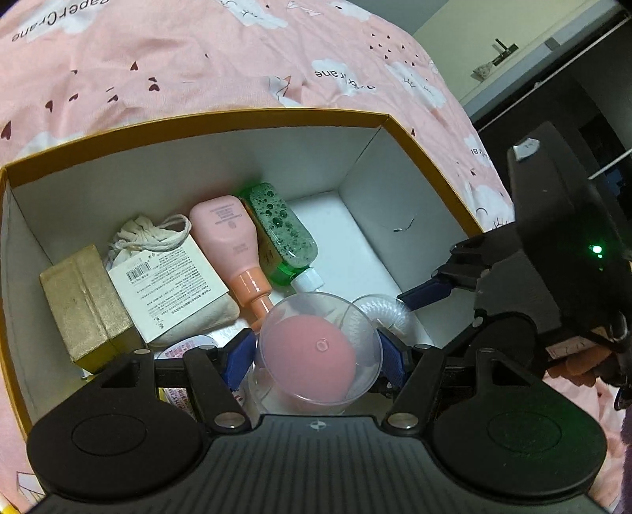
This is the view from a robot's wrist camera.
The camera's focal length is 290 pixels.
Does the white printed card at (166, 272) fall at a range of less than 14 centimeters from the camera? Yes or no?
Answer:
No
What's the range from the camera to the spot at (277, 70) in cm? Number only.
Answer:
36.0
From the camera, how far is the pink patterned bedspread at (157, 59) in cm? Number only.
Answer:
24.8
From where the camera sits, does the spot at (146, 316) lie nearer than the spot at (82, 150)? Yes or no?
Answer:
No
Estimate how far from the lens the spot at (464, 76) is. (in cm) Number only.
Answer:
163.5
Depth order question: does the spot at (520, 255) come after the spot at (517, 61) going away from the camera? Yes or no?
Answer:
No
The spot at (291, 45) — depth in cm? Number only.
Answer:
43.5
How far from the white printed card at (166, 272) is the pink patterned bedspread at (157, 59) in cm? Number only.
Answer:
27.3
